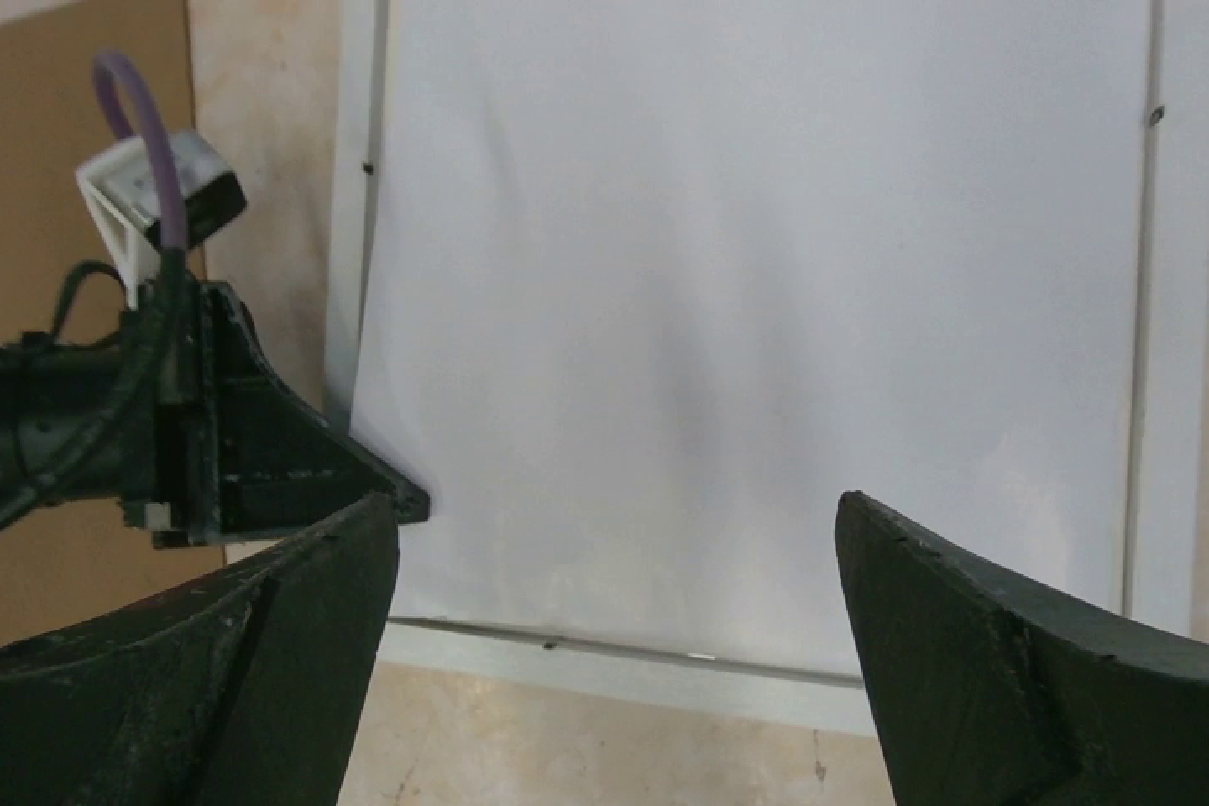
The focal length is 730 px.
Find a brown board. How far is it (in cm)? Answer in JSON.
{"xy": [14, 126], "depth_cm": 40.9}
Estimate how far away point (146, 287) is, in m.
0.258
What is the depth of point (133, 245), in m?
0.259
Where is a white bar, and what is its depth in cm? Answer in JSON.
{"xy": [1161, 538], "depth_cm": 25.8}
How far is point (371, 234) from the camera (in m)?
0.347
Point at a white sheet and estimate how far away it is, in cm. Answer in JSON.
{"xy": [751, 284], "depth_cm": 30.4}
